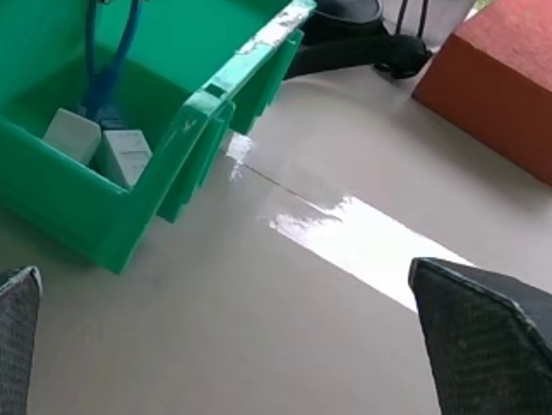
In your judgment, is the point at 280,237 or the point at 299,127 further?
the point at 299,127

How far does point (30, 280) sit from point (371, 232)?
28.3cm

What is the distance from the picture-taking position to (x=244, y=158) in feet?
1.215

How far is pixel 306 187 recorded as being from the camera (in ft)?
1.223

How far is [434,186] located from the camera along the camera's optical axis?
1.392 ft

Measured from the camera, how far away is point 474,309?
0.089 m

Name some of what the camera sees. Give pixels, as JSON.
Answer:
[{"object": "cable", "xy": [105, 93]}]

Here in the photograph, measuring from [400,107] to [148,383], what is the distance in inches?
12.19

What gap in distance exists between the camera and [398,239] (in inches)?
14.56

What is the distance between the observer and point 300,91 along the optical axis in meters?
0.456

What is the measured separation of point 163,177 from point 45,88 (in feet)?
0.423

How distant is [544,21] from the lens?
57.0 centimetres

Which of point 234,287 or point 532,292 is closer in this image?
point 532,292

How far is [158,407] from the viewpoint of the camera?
233mm

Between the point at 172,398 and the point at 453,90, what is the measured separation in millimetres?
332

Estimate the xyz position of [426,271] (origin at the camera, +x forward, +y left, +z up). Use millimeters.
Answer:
(103, -21, -9)

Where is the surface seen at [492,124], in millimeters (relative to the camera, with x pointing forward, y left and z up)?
(483, -143, 56)

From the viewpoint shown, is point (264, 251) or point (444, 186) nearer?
point (264, 251)
